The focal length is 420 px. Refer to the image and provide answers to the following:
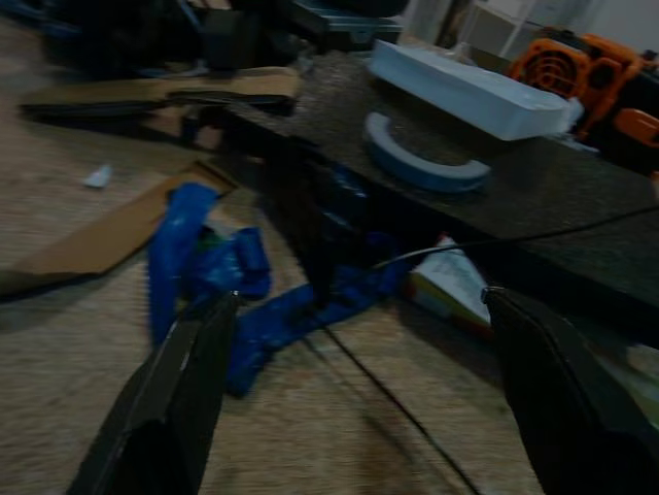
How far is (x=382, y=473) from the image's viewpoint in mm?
132

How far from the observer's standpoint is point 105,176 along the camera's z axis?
0.669 feet

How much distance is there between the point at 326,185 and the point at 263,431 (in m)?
0.107

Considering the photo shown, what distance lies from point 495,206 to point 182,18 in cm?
21.5

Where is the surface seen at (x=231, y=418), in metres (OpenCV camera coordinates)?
(-0.031, 0.056, 0.133)

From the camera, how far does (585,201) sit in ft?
0.748

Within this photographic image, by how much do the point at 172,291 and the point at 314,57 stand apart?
0.212 meters

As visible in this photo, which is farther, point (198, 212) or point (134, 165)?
point (134, 165)

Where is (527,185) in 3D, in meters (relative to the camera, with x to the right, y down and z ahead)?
(0.107, -0.030, 0.225)

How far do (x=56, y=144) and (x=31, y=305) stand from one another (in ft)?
0.349

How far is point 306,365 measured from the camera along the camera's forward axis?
6.07 inches

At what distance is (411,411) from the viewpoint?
151 millimetres

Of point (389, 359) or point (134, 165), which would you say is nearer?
point (389, 359)

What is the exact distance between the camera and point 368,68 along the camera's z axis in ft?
0.975

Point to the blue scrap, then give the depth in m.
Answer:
(212, 284), 0.148 m

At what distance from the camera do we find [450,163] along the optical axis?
21.6 centimetres

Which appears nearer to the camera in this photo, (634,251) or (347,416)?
(347,416)

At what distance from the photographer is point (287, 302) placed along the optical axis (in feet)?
0.533
